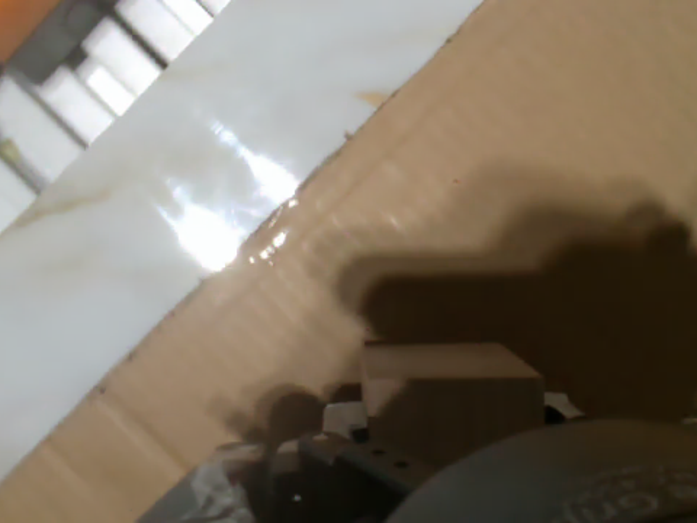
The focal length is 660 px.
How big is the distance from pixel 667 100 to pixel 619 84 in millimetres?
20

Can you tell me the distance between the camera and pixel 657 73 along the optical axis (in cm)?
26.9

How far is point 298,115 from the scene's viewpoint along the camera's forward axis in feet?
0.877

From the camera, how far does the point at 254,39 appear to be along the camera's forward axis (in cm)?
26.6

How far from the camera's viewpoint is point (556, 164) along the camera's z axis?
0.268 meters

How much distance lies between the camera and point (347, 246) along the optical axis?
0.266 m

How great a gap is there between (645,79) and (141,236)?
0.213 meters

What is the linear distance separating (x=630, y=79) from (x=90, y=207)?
0.224 metres

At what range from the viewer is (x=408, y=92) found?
0.266m

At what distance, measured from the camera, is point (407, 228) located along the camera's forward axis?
0.267 meters

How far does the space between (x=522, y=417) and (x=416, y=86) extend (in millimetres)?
153

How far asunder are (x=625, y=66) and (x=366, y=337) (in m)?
0.150

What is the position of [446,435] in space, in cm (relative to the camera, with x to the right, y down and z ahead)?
(2.4, 4.2, 15.9)

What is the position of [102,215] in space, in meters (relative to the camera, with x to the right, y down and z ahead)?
(-0.100, -0.019, 0.266)

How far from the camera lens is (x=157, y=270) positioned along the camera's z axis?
10.49 inches

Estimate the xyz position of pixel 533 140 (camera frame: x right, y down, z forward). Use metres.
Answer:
(0.074, -0.049, 0.267)

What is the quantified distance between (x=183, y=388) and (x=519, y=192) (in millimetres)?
157

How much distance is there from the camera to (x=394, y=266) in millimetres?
267
